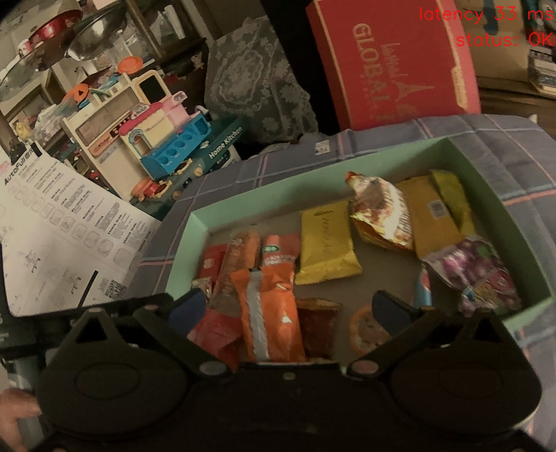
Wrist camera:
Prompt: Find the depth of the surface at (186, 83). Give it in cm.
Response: 100.2 centimetres

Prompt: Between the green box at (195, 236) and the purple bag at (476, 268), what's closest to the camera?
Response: The purple bag

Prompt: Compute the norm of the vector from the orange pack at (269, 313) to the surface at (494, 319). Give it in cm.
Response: 19.3 centimetres

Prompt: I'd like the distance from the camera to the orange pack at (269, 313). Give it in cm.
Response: 22.8 centimetres

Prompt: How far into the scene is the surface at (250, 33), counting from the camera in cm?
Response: 81.8 centimetres

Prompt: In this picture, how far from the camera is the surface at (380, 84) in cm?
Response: 47.0 centimetres

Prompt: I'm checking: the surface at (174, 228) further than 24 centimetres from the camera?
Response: Yep

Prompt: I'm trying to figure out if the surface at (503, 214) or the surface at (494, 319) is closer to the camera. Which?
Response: The surface at (494, 319)

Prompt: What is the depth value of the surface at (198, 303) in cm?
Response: 11.4 centimetres

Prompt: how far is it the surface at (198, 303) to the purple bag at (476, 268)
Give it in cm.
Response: 21.7 centimetres

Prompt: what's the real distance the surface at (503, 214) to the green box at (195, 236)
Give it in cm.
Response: 39.0 centimetres

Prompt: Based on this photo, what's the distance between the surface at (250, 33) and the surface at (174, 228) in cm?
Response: 86.3 centimetres

